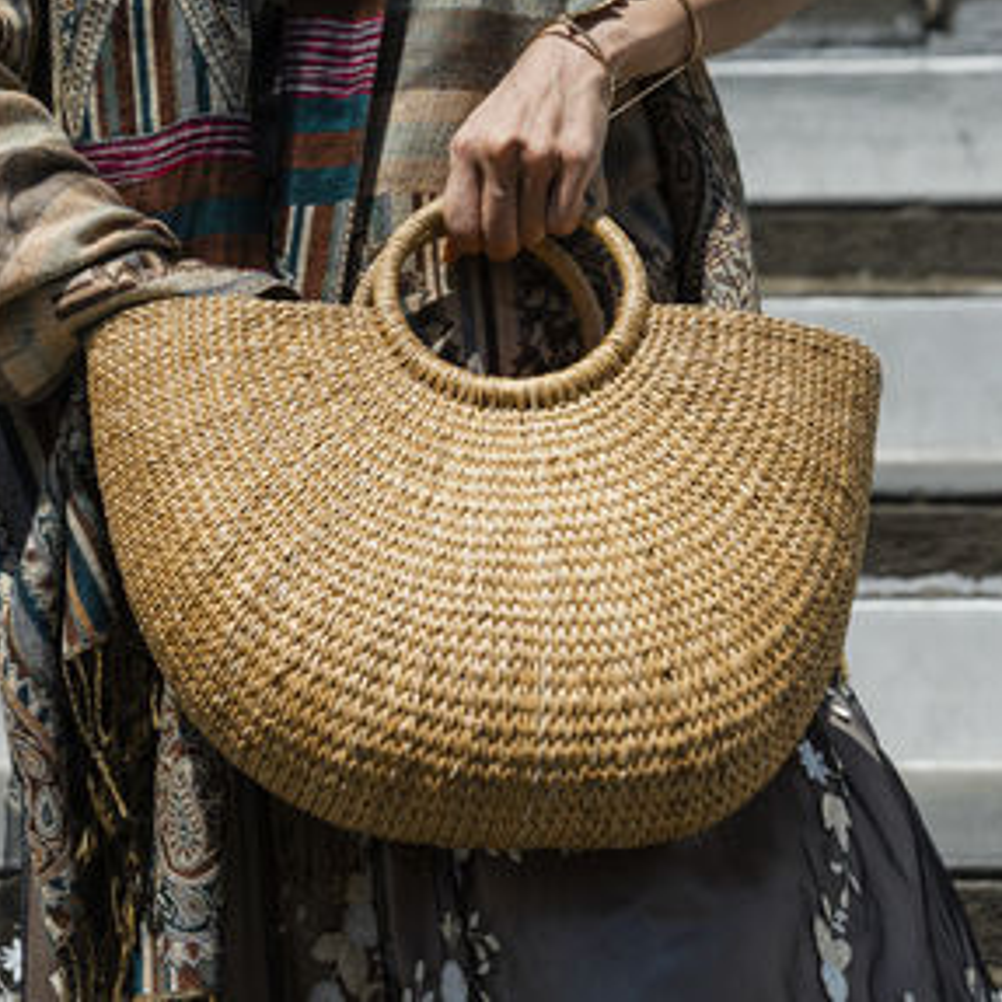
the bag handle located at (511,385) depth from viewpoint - 4.0 ft
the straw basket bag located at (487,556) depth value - 3.8 ft
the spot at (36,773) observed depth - 4.4 ft
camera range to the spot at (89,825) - 4.4 ft
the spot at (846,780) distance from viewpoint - 4.5 ft
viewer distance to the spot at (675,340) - 4.1 ft
